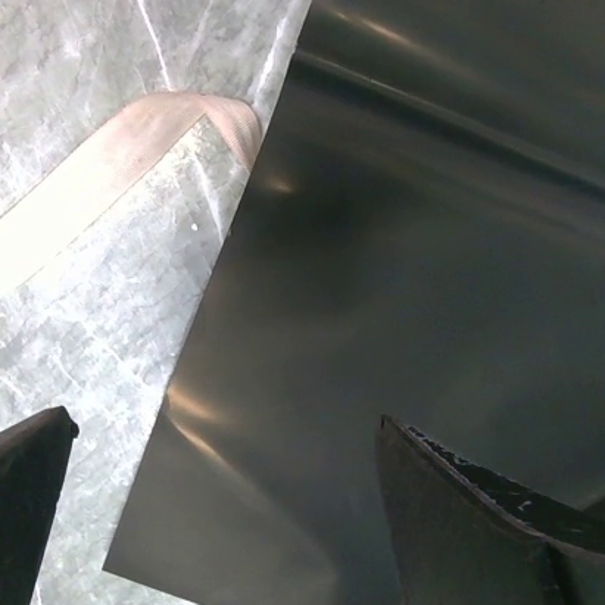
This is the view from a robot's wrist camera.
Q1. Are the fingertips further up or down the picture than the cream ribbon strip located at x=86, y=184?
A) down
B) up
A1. A)

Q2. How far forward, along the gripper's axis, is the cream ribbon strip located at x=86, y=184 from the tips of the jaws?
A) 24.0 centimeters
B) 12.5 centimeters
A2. B)

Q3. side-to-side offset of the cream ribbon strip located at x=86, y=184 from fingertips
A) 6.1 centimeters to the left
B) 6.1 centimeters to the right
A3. A)

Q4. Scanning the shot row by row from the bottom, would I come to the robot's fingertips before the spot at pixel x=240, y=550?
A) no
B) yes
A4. A)

